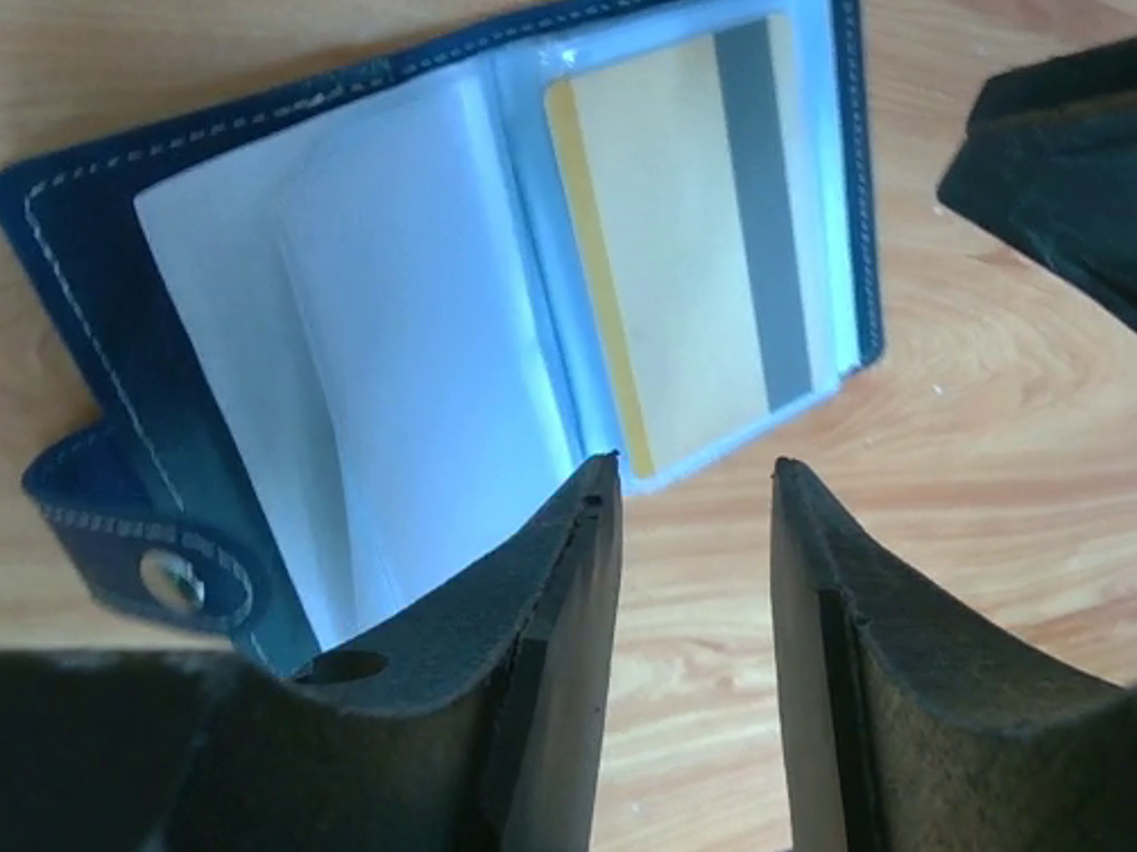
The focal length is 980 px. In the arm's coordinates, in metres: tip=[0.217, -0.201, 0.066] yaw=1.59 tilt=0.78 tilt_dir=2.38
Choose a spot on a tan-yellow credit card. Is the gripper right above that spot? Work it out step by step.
Tan-yellow credit card: at (680, 130)
Spot straight below the gripper: (551, 378)
Error right in the picture ≈ 0.028 m
Error up in the picture ≈ 0.044 m
Picture right, in the arm's axes = (cos(yaw), sin(yaw)) = (cos(1.59), sin(1.59)) = (-0.019, 1.000)
Picture up, in the arm's axes = (-sin(yaw), cos(yaw)) = (-1.000, -0.019)
Move = error right × picture right + error up × picture up = 0.028 × (-0.019, 1.000) + 0.044 × (-1.000, -0.019) = (-0.045, 0.027) m
Goal = tip + move = (0.217, -0.201) + (-0.045, 0.027) = (0.172, -0.174) m
Length of the move = √((-0.045)² + 0.027²) = 0.052 m
Lined up (within 0.02 m)? 0.052 ≥ 0.02, so no
